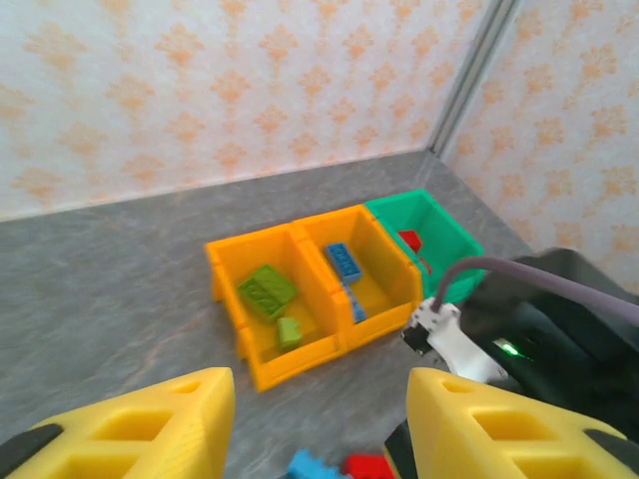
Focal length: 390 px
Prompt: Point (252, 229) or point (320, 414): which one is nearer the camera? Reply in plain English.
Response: That's point (320, 414).

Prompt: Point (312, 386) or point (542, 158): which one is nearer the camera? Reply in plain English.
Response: That's point (312, 386).

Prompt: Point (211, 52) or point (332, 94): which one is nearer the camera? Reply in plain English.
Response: That's point (211, 52).

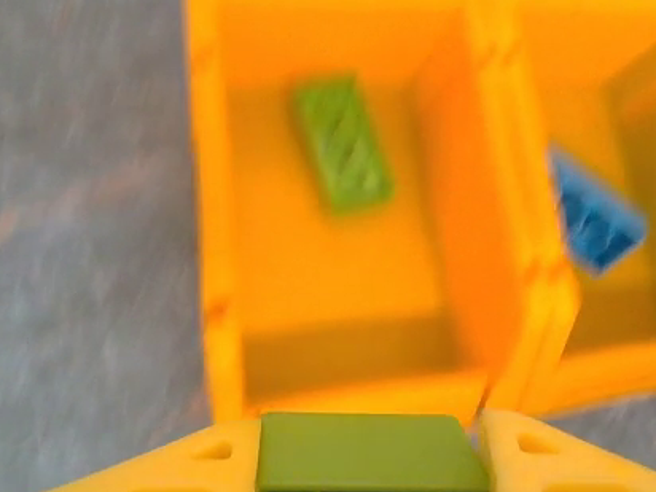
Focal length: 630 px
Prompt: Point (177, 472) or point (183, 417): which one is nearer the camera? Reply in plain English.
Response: That's point (177, 472).

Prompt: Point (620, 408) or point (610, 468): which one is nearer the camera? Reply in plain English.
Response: That's point (610, 468).

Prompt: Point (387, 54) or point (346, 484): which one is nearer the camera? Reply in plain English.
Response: That's point (346, 484).

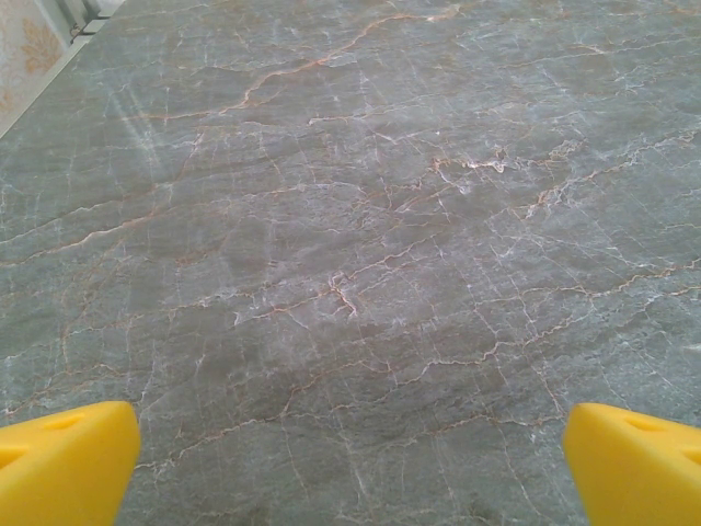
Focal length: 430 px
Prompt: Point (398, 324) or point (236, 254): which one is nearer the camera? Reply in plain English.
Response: That's point (398, 324).

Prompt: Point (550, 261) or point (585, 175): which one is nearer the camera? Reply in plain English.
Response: That's point (550, 261).

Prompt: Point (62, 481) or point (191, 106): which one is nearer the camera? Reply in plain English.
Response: That's point (62, 481).

